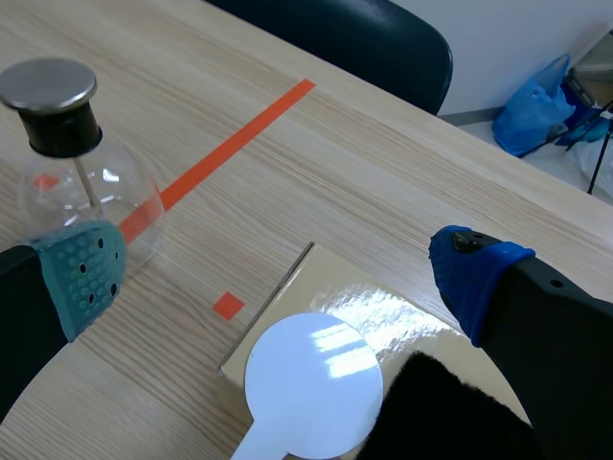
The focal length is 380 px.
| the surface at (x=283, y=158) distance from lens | 16.6 inches |
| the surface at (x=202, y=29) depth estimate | 21.9 inches |
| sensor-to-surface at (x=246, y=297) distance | 12.5 inches |
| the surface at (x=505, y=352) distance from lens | 3.4 inches |
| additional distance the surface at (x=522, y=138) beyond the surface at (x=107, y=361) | 55.6 inches |
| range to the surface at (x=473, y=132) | 69.1 inches |
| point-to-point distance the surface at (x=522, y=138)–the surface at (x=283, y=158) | 64.4 inches |
